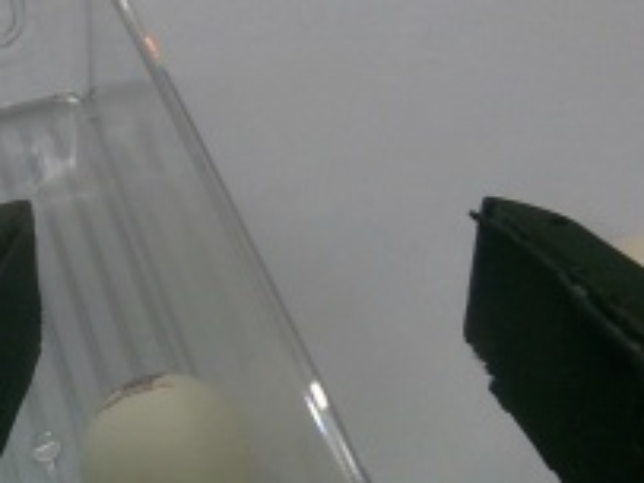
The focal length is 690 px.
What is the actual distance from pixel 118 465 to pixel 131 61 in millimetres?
164

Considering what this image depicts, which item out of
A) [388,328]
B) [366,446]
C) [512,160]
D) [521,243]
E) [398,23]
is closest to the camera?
[521,243]

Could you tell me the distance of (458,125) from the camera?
0.905 feet

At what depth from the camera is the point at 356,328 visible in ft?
0.72

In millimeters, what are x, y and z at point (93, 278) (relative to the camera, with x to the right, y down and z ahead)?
(-71, 12, 208)

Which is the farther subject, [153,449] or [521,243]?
[153,449]

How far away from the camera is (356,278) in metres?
0.23

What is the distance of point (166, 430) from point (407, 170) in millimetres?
144

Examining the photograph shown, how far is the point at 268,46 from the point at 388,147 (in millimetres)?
66

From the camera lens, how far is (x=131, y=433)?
147mm

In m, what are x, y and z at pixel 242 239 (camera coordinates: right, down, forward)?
(-0.026, -0.001, 0.224)

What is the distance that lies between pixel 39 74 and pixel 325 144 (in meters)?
0.11

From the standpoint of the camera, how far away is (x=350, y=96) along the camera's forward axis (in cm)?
27.2

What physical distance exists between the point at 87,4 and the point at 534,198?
0.562 ft

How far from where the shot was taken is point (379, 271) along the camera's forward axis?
0.23 m

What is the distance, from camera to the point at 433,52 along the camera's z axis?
295mm

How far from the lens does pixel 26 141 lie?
22.8 centimetres

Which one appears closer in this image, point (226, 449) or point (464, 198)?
point (226, 449)

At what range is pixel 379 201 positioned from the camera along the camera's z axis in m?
0.25

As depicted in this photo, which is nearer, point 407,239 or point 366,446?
point 366,446

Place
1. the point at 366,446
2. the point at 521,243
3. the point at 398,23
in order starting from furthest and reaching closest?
the point at 398,23 → the point at 366,446 → the point at 521,243

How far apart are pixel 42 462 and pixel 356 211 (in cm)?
12.9

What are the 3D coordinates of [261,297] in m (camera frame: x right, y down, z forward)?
(-0.019, 0.017, 0.216)
